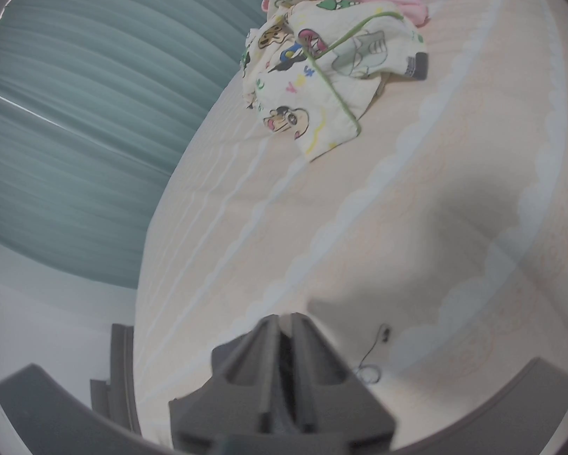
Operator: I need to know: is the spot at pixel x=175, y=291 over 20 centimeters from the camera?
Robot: Yes
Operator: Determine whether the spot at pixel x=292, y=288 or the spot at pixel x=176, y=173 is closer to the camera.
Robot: The nearer one is the spot at pixel x=292, y=288.
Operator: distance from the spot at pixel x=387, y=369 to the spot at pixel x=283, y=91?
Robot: That's roughly 20.4 centimeters.
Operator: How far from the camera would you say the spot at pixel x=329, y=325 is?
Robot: That's 9.6 centimeters.
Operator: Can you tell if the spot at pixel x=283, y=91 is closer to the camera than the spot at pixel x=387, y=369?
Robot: No
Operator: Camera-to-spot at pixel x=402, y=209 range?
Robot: Roughly 8.7 centimeters from the viewpoint.
